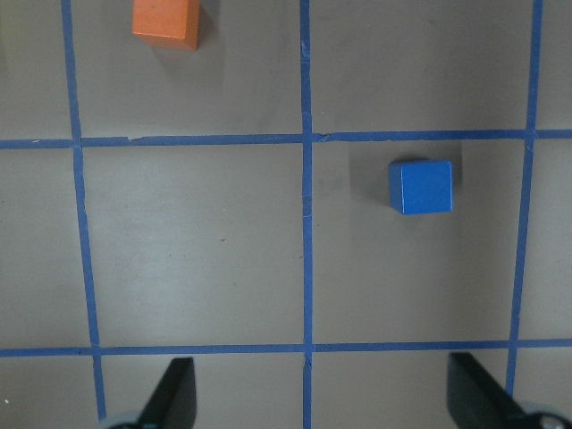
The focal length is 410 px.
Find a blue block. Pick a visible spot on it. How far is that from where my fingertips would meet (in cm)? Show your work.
Where the fingertips would meet: pixel (319, 366), depth ≈ 16.0 cm
Blue block: pixel (420, 183), depth ≈ 40.0 cm
Ahead = object depth − fingertip depth = 40.0 − 16.0 = 24.0 cm
Right of the fingertips ≈ 11.4 cm
Down from the fingertips ≈ -8.7 cm
Straight-line distance = √(ahead² + right² + down²) = √(24.0² + 11.4² + (-8.7)²) = 28.0 cm
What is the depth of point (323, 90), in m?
0.433
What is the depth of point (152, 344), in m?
0.477
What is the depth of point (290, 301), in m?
0.470
